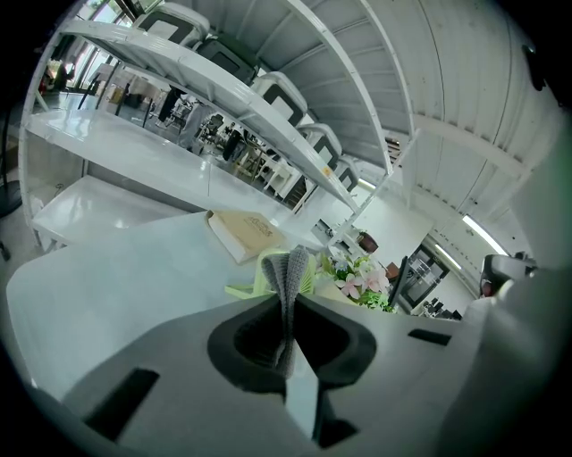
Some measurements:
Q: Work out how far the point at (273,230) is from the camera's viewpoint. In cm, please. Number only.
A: 46.0
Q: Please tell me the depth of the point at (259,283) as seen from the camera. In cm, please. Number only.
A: 15.6
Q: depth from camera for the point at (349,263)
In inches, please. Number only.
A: 13.2
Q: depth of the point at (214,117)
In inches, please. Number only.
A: 142.5
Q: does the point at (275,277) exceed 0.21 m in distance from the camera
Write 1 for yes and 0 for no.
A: 0
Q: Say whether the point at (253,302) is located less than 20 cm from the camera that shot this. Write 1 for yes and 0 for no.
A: 1
